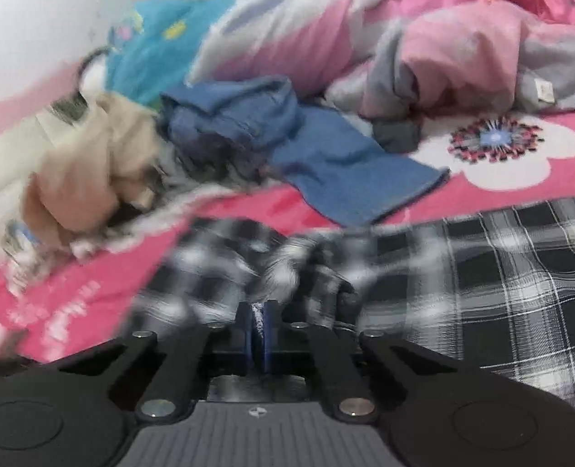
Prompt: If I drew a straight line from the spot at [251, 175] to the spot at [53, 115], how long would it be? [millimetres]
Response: About 1005 millimetres.

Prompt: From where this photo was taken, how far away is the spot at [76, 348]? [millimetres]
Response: About 306 millimetres.

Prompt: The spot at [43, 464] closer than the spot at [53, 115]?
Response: Yes.

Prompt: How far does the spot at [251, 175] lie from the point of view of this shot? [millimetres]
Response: About 524 millimetres.

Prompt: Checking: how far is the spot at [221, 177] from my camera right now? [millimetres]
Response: About 573 millimetres.

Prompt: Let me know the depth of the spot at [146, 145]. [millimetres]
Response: About 556 millimetres.

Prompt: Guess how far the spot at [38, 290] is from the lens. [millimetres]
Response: About 516 millimetres.

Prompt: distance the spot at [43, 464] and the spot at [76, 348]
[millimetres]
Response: About 344 millimetres.

